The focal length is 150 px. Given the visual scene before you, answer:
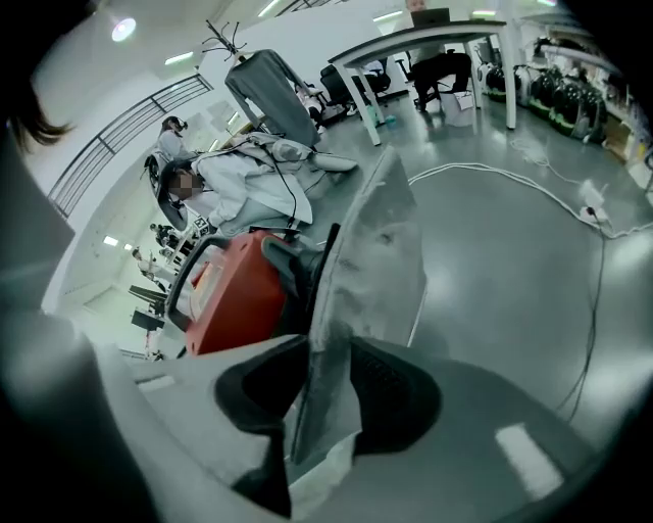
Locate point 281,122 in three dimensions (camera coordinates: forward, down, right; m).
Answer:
(0.925, -1.077, -0.363)

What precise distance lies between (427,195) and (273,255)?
2.337 feet

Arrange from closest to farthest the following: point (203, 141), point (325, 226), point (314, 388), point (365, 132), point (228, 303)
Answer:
1. point (314, 388)
2. point (228, 303)
3. point (325, 226)
4. point (365, 132)
5. point (203, 141)

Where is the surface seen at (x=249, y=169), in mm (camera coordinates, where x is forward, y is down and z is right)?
(613, -431, -368)

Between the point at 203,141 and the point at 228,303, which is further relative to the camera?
the point at 203,141

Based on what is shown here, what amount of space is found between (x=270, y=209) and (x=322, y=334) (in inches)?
30.57

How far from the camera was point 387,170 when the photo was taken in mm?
121

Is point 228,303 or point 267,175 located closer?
point 228,303

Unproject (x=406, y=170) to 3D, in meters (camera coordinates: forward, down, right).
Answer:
(0.732, -0.508, 0.438)

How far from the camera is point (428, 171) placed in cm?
64.3

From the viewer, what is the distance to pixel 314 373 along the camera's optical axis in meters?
0.094

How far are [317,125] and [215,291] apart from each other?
3528mm

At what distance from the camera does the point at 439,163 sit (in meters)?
0.630

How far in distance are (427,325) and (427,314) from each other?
32 millimetres

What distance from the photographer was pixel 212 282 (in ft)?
0.537

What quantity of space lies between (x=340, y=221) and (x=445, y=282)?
554mm

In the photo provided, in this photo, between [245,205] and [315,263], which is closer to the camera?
[315,263]

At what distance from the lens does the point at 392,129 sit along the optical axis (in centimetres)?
113.2

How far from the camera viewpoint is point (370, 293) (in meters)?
0.123

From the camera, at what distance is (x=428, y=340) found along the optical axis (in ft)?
1.152

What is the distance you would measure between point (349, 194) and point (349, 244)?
2.800 ft

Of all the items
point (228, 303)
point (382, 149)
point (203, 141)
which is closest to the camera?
point (228, 303)

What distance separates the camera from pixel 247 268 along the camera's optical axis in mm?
140
